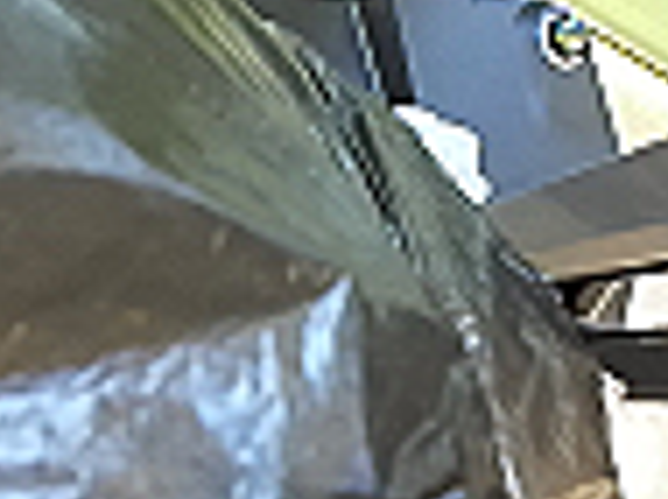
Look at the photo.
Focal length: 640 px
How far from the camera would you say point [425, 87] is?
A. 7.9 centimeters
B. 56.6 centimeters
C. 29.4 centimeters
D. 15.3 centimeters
B
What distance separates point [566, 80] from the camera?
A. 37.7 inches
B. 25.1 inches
B
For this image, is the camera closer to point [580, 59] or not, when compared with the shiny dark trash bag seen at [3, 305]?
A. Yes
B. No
B
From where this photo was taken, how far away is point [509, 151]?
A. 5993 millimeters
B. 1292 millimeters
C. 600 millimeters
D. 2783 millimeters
C
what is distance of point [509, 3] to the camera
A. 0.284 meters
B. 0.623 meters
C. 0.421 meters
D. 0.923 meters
B
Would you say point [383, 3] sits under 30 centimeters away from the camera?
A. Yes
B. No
B
